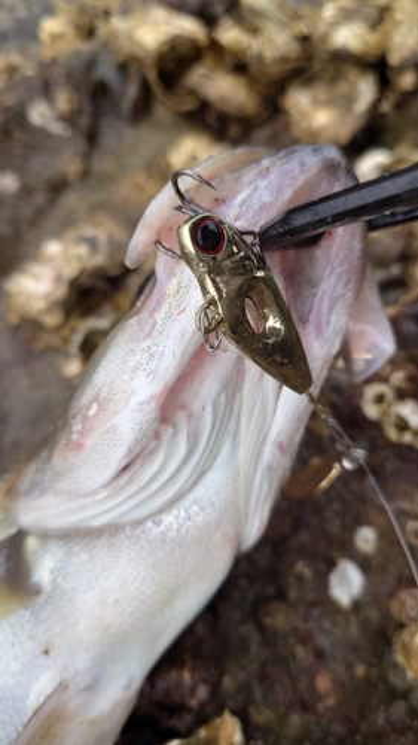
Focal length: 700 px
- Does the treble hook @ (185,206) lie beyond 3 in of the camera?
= yes
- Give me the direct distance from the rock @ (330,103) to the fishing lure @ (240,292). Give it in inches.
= 6.6
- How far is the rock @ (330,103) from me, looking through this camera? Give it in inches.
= 10.7
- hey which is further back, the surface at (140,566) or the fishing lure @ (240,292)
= surface at (140,566)
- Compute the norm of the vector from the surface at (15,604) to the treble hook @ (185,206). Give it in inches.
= 4.4
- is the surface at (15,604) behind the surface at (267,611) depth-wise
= no
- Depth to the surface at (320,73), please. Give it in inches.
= 10.7
